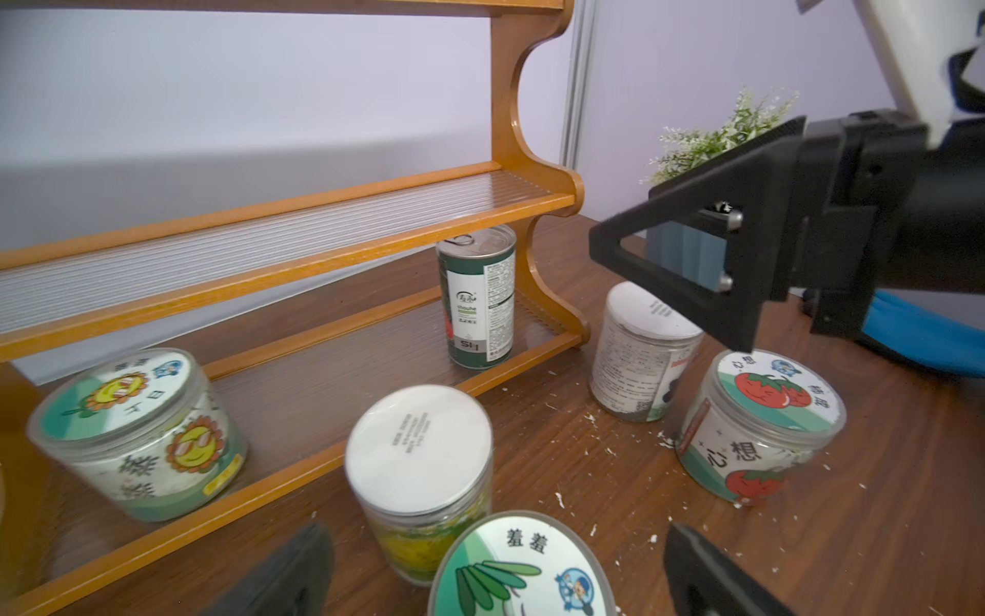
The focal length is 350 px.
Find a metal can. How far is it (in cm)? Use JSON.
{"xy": [477, 257], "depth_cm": 28.8}
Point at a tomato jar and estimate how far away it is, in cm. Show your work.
Position in the image: (767, 411)
Edges: (726, 498), (794, 361)
Apparent span = sqrt((794 - 726)**2 + (498 - 361)**2) = 153 px
Actual span ~ 11.2 cm
Depth = focal length * actual span / apparent span = 350 * 11.2 / 153 = 25.6 cm
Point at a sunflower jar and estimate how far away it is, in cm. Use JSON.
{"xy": [135, 424], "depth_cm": 20.7}
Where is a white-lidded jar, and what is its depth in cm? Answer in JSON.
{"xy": [648, 341], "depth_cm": 27.7}
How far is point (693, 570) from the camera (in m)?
0.074
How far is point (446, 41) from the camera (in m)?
0.510
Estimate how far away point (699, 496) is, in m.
0.278
